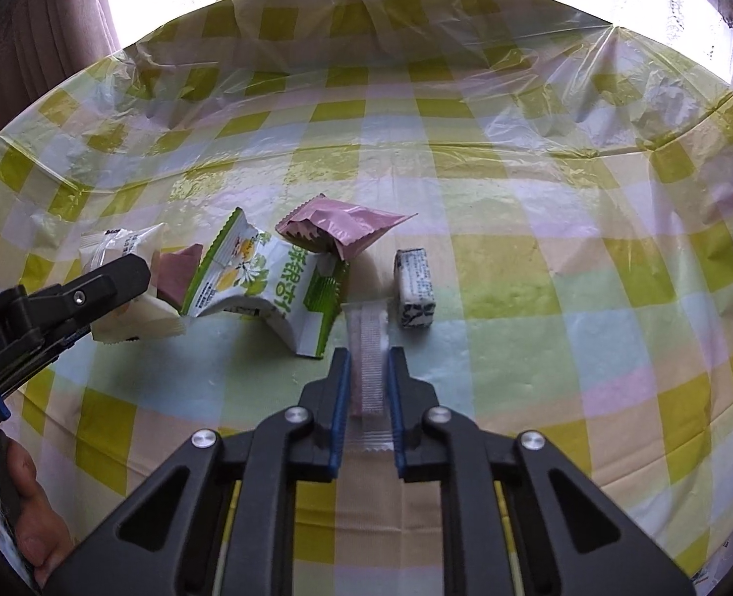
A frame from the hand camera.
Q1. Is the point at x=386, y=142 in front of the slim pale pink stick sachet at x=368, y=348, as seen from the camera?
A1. nope

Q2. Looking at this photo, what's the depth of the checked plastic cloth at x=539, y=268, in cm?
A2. roughly 15.1 centimetres

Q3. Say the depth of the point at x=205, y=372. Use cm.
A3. roughly 13.3 centimetres

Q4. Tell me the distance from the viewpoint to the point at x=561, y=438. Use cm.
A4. roughly 10.3 centimetres

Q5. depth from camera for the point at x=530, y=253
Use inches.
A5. roughly 6.2 inches

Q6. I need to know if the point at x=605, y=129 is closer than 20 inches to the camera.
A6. yep

